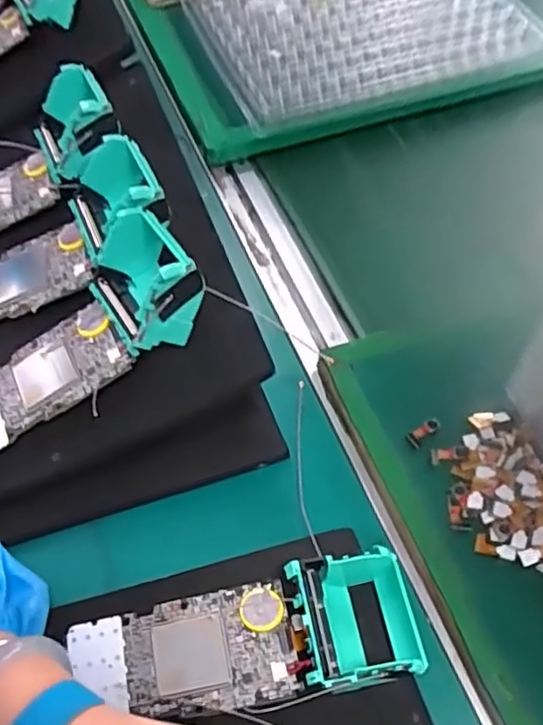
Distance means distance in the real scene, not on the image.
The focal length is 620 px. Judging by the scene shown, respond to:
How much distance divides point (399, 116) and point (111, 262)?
357 mm

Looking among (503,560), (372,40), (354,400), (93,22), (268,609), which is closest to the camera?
(268,609)

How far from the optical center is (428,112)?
659 mm

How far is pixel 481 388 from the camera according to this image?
42.2 centimetres

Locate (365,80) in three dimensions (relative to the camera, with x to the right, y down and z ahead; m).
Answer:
(0.079, -0.233, 0.638)

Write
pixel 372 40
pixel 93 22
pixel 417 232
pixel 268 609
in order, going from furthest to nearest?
pixel 417 232 → pixel 372 40 → pixel 93 22 → pixel 268 609

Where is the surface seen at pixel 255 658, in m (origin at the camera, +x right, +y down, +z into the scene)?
(-0.008, 0.159, 0.303)

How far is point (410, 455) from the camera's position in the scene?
0.403 metres

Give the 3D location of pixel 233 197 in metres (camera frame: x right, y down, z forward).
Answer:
(-0.037, -0.135, 0.603)

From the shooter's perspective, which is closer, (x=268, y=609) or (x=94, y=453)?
(x=268, y=609)

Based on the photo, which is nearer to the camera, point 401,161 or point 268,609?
point 268,609

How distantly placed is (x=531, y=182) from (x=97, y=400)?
1.844 feet

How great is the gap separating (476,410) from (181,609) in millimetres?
230

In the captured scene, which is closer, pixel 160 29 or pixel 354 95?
pixel 354 95

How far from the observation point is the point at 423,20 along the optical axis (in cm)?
67.7

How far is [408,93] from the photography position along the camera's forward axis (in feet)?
2.084

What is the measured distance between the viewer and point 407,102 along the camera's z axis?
642 mm

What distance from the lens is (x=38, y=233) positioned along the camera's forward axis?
47.7 centimetres

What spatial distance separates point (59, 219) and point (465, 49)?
419 millimetres

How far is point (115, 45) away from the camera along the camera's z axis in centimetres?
58.2

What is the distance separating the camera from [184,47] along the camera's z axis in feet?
2.517

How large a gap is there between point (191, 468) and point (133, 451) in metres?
0.039

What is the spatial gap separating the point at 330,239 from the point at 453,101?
16.8 centimetres
